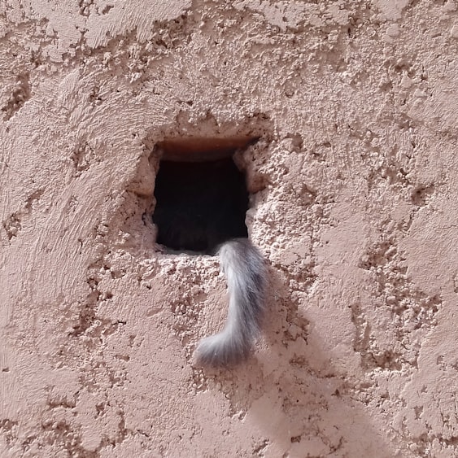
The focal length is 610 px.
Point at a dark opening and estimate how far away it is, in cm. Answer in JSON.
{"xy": [199, 194], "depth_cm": 80.7}
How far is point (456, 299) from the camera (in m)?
0.61
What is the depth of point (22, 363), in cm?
60.0
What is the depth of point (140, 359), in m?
0.60
